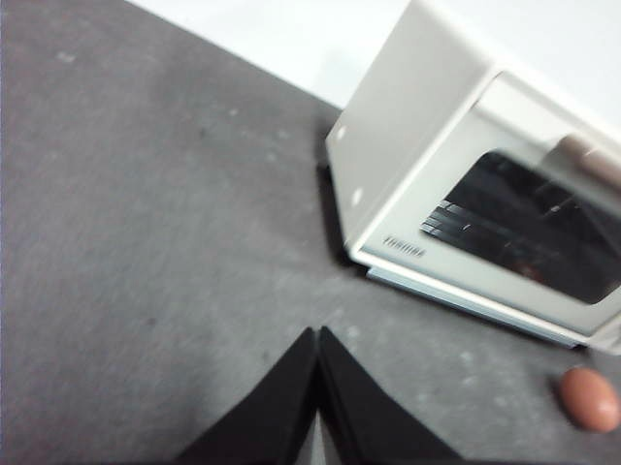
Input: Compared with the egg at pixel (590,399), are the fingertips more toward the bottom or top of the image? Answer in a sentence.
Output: The fingertips are closer to the top edge than the egg at pixel (590,399).
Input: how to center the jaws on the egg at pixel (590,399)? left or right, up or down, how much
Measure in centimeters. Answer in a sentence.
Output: Before approaching the egg at pixel (590,399), the arm must first move 24.6 cm right and 21.1 cm down.
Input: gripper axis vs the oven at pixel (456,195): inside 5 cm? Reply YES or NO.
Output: NO
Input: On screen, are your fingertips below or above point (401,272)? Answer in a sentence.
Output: The fingertips appear below point (401,272) in the picture.
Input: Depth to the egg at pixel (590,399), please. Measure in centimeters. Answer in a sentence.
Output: In camera coordinates, the egg at pixel (590,399) has a depth of 40.0 cm.
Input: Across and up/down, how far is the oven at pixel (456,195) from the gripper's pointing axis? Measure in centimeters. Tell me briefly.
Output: It's 10.6 cm right and 2.1 cm down.
